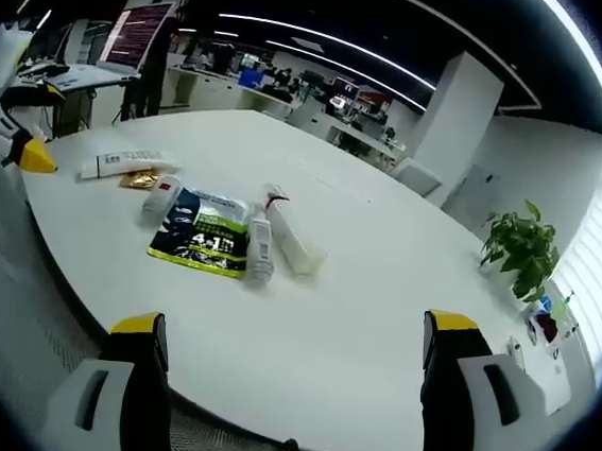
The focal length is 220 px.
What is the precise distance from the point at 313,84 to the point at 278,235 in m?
5.97

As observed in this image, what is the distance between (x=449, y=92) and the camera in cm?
191.0

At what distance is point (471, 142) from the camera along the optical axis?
2.10 meters

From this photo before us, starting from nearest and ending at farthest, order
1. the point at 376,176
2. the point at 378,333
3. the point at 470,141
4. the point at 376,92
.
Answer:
the point at 378,333 → the point at 376,176 → the point at 470,141 → the point at 376,92

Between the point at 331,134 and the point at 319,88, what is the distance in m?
3.37

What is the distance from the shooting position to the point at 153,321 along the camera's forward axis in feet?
0.28

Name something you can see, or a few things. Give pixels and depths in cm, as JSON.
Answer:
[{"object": "table", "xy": [362, 300], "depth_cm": 29.4}]

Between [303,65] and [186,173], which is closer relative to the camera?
[186,173]

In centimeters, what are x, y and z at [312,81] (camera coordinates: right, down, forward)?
(33.0, -376.5, 498.7)

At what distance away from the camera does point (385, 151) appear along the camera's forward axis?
2.51 m

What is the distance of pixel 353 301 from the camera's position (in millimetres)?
286

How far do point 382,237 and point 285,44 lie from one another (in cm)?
657.2

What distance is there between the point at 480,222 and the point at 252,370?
3277 millimetres

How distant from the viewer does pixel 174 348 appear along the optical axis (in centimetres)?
14.9

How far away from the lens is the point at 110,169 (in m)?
0.25

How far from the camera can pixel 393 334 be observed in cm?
26.0

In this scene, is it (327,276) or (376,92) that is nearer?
(327,276)

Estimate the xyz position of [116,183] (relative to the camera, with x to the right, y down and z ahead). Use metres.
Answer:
(-0.292, -0.064, 0.262)
